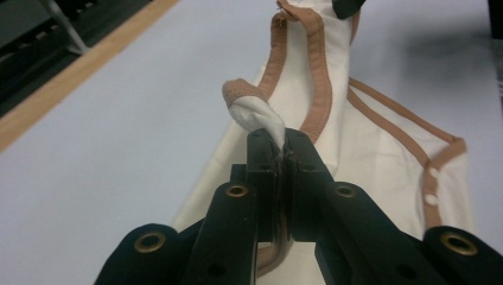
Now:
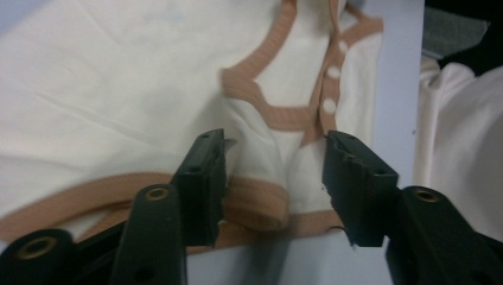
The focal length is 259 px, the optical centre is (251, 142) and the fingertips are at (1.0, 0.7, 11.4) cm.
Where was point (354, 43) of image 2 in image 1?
[442, 166]
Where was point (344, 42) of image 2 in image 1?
[434, 168]
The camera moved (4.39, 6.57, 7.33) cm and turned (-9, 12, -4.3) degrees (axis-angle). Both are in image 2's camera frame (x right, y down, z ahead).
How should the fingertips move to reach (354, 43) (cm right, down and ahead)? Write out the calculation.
Same point in image 1: (442, 166)
Lens distortion: small
With the camera's turn undone = (442, 166) rotated by (9, -12, 4.3) degrees = (367, 135)
Parallax in y = 135 - 43 = 92 px
Pixels from centre = 135 - 142 = -7 px
Depth = (focal length * move down - pixels from centre * move ahead) / parallax = (259 * 6.57 - (-7) * 7.33) / 92 = (1701.63 - (-51.31)) / 92 = 1752.94 / 92 = 19.1 cm
Right of the camera = (x - centre x) * depth / focal length = (354 - 251) * 19.1 / 259 = 7.6 cm
Down from the camera = (y - centre y) * depth / focal length = (43 - 142) * 19.1 / 259 = -7.3 cm
From the fingertips = (right, down, depth) - fingertips = (7.6, -7.3, 19.1) - (1.0, 0.7, 11.4) = (6.6, -8.0, 7.7) cm
Would closing now pinch that exact spot? no
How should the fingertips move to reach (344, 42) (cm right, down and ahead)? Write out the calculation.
Same point in image 1: (434, 168)
Lens distortion: small
With the camera's turn undone = (434, 168) rotated by (9, -12, 4.3) degrees = (361, 137)
Parallax in y = 137 - 42 = 95 px
Pixels from centre = 137 - 142 = -5 px
Depth = (focal length * move down - pixels from centre * move ahead) / parallax = (259 * 6.57 - (-5) * 7.33) / 95 = (1701.63 - (-36.65)) / 95 = 1738.28 / 95 = 18.3 cm
Right of the camera = (x - centre x) * depth / focal length = (344 - 251) * 18.3 / 259 = 6.6 cm
Down from the camera = (y - centre y) * depth / focal length = (42 - 142) * 18.3 / 259 = -7.1 cm
From the fingertips = (right, down, depth) - fingertips = (6.6, -7.1, 18.3) - (1.0, 0.7, 11.4) = (5.6, -7.8, 6.9) cm
Would closing now pinch that exact spot? no
